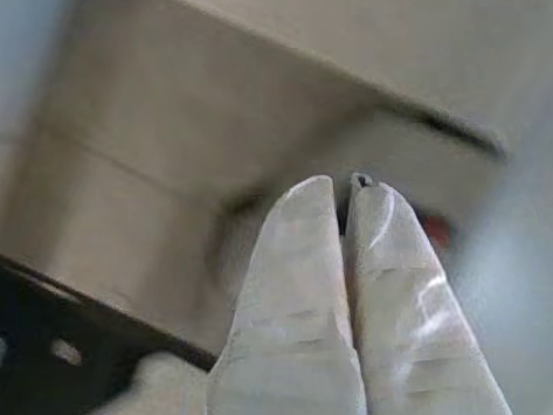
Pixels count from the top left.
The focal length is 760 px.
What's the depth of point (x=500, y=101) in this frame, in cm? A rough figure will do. 38
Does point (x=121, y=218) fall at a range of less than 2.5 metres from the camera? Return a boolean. true
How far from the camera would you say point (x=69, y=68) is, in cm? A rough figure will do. 123
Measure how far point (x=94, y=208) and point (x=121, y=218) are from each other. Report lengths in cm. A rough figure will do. 5
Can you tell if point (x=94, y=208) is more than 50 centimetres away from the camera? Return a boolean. true
